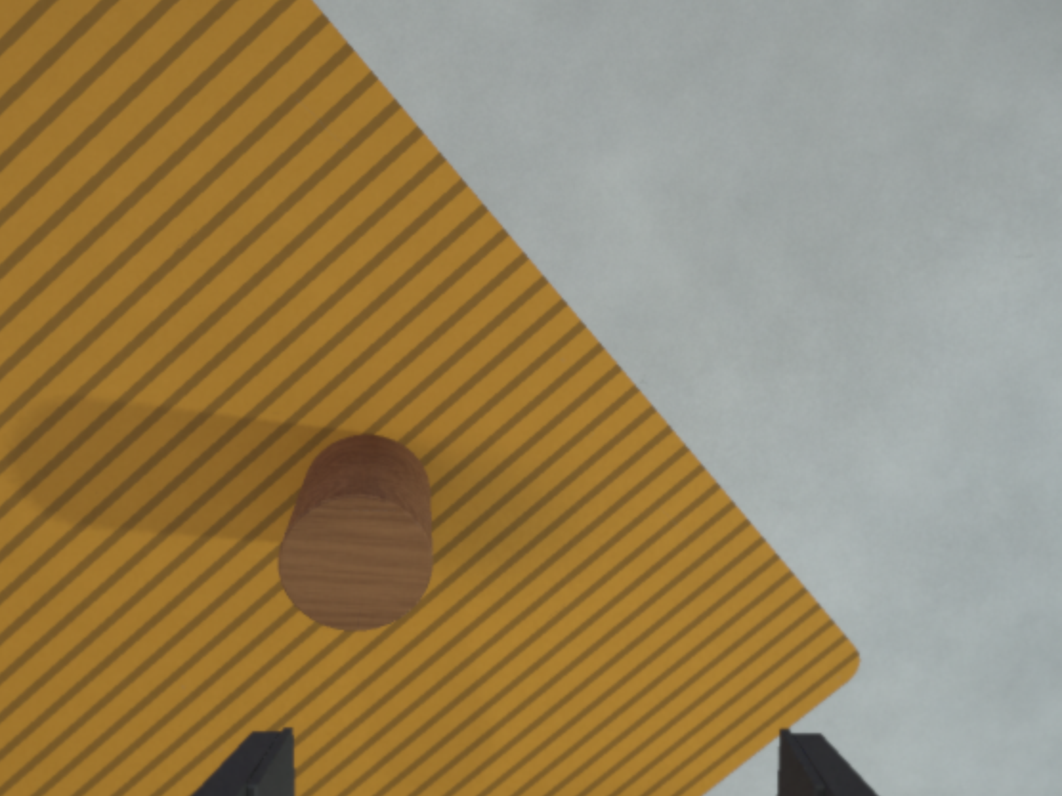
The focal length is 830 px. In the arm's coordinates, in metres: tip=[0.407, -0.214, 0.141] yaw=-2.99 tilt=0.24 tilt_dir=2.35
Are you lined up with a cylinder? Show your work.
Cylinder: at (360, 535)
Where the gripper would land: (475, 452)
Gap right in the image ≈ -0.031 m
Gap up in the image ≈ -0.003 m
Image right, in the arm's axes = (cos(yaw), sin(yaw)) = (cos(-2.99), sin(-2.99)) = (-0.989, -0.151)
Image up, in the arm's axes = (-sin(yaw), cos(yaw)) = (0.151, -0.989)
Move = gap right × image right + gap up × image up = -0.031 × (-0.989, -0.151) + (-0.003) × (0.151, -0.989) = (0.030, 0.008) m
Goal = tip + move = (0.407, -0.214) + (0.030, 0.008) = (0.437, -0.206) m
Length of the move = √(0.030² + 0.008²) = 0.031 m
Lined up (within 0.02 m)? 0.031 ≥ 0.02, so no
